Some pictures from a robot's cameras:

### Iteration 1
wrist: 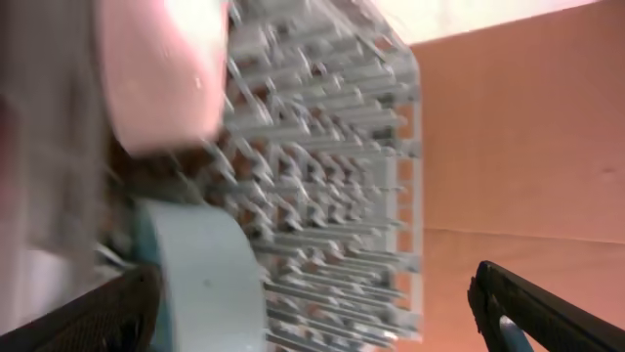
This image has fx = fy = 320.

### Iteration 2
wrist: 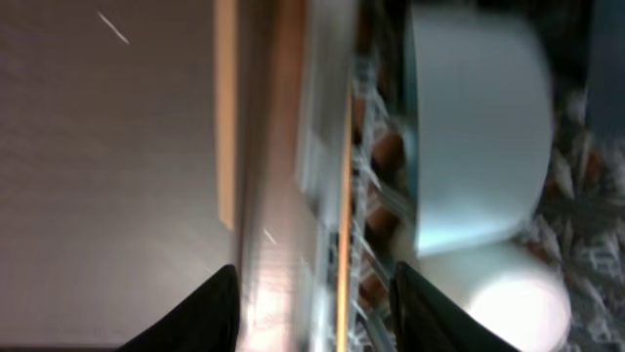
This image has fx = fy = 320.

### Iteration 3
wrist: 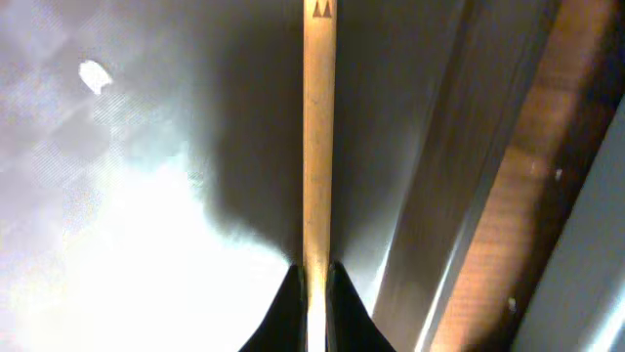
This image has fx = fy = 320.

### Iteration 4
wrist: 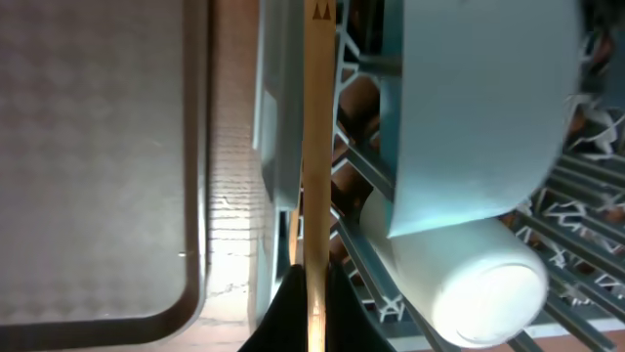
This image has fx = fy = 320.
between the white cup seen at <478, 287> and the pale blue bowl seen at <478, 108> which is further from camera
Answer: the white cup
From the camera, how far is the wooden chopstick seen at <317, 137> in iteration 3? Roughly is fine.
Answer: 86 millimetres
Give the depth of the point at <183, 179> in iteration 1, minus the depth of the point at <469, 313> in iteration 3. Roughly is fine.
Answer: 149 millimetres
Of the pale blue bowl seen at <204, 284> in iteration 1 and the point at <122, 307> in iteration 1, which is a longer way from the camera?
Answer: the pale blue bowl seen at <204, 284> in iteration 1
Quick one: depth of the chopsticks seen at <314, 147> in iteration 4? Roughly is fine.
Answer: 85 millimetres
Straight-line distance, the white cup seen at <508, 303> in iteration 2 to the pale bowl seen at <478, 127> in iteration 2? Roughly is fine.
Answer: 95 millimetres
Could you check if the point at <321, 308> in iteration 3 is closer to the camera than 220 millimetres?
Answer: yes
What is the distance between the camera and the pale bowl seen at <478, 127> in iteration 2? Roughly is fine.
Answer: 114 millimetres
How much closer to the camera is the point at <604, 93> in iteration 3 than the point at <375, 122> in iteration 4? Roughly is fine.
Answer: 122 millimetres
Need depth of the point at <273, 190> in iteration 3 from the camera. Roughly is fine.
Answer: 94 millimetres
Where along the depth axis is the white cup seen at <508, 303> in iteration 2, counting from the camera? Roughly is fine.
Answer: 152 millimetres
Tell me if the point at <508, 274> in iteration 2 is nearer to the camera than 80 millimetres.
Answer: no
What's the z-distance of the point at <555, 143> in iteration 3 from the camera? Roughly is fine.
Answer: 93 millimetres
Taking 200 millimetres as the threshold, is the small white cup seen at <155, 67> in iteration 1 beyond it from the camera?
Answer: no
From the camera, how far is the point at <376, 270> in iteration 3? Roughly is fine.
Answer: 105 millimetres
